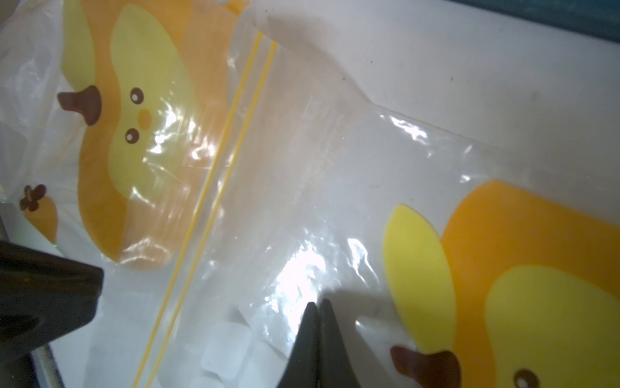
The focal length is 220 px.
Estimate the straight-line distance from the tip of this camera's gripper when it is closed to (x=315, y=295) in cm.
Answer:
0.8

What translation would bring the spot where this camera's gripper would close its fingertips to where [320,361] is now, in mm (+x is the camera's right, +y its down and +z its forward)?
(1, 2, -24)

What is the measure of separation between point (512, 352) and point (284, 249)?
0.09 meters

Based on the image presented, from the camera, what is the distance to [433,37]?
3.80 inches

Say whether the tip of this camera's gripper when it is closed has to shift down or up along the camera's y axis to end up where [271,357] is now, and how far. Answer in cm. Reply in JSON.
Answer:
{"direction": "down", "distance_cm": 2.3}

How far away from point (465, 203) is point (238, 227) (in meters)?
0.10

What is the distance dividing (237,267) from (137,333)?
0.08 m

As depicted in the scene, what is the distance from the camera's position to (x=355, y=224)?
9.8 cm

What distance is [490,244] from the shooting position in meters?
0.08

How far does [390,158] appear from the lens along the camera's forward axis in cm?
9.6

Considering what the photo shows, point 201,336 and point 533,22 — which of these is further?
point 201,336

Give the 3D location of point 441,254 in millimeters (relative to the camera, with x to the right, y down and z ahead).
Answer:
(50, 24, 87)

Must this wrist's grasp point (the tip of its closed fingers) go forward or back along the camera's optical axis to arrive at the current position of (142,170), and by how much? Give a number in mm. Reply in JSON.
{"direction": "forward", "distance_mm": 30}

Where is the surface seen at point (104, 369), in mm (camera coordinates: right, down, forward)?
(-130, 102, 133)

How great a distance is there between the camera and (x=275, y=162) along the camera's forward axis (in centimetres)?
11.0

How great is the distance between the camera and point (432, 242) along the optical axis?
88 mm

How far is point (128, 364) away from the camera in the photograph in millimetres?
127

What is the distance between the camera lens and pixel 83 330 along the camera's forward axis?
143 millimetres

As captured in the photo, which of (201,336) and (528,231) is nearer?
(528,231)

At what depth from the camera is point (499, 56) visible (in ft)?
0.29

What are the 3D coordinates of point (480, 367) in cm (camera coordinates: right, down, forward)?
(6.1, 6.1, 8.0)

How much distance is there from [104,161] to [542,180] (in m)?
0.22

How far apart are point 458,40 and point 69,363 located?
0.28 metres

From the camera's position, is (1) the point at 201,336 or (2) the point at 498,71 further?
(1) the point at 201,336

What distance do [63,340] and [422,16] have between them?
11.12 inches
